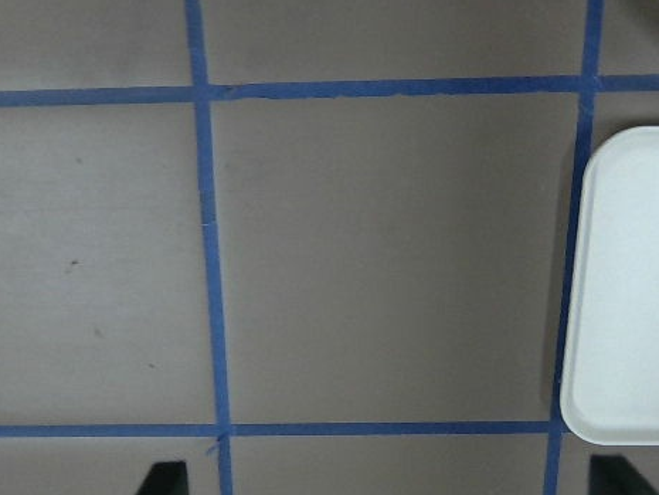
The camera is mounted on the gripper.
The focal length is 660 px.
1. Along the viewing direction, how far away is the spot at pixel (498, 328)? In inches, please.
Estimated at 17.8 inches.
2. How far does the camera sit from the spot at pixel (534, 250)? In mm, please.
Approximately 434 millimeters.
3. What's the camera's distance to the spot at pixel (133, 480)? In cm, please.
Close to 49.8 centimeters.
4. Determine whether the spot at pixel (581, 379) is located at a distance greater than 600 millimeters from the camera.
nope
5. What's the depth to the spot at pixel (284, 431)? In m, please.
About 0.481 meters from the camera.
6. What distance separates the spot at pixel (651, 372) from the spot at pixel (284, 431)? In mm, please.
261 millimeters
